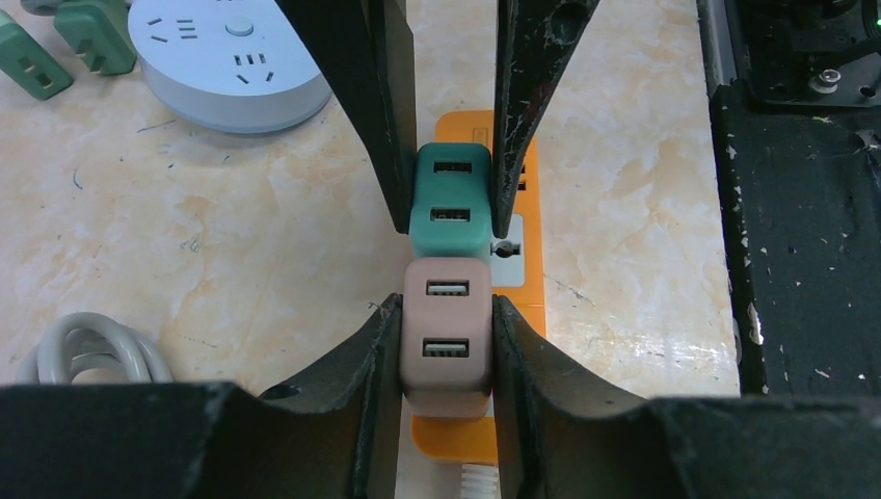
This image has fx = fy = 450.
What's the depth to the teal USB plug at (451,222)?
About 139 millimeters.

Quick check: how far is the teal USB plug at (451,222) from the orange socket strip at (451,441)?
About 74 millimeters.

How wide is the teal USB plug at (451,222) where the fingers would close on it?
About 23 millimeters.

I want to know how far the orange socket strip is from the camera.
About 151 millimeters.

